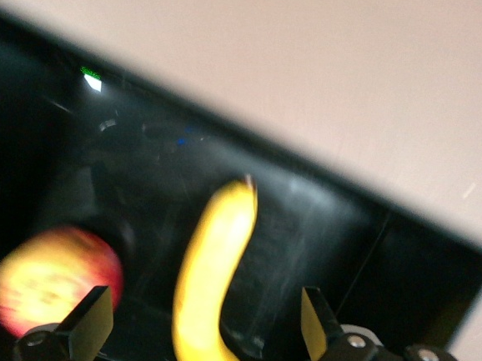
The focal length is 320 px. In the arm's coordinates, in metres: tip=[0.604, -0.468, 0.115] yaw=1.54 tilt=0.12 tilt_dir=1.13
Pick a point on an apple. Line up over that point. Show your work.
Apple: at (52, 279)
Going straight down, the gripper lands at: (201, 256)
Offset right in the image ≈ -0.095 m
Offset up in the image ≈ -0.003 m
Image right, in the arm's axes = (cos(yaw), sin(yaw)) = (cos(1.54), sin(1.54)) = (0.031, 1.000)
Image up, in the arm's axes = (-sin(yaw), cos(yaw)) = (-1.000, 0.031)
Move = offset right × image right + offset up × image up = -0.095 × (0.031, 1.000) + (-0.003) × (-1.000, 0.031) = (0.000, -0.095) m
Target = tip + move = (0.604, -0.468) + (0.000, -0.095) = (0.604, -0.563) m
Distance to move = √(0.000² + (-0.095)²) = 0.095 m
Lined up to begin with (within 0.02 m)? 0.095 ≥ 0.02, so no
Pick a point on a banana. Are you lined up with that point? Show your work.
Banana: at (208, 288)
Going straight down, the gripper lands at: (201, 256)
Offset right in the image ≈ 0.005 m
Offset up in the image ≈ -0.024 m
Image right, in the arm's axes = (cos(yaw), sin(yaw)) = (cos(1.54), sin(1.54)) = (0.031, 1.000)
Image up, in the arm's axes = (-sin(yaw), cos(yaw)) = (-1.000, 0.031)
Move = offset right × image right + offset up × image up = 0.005 × (0.031, 1.000) + (-0.024) × (-1.000, 0.031) = (0.024, 0.004) m
Target = tip + move = (0.604, -0.468) + (0.024, 0.004) = (0.628, -0.464) m
Distance to move = √(0.024² + 0.004²) = 0.024 m
Lined up (within 0.02 m)? 0.024 ≥ 0.02, so no
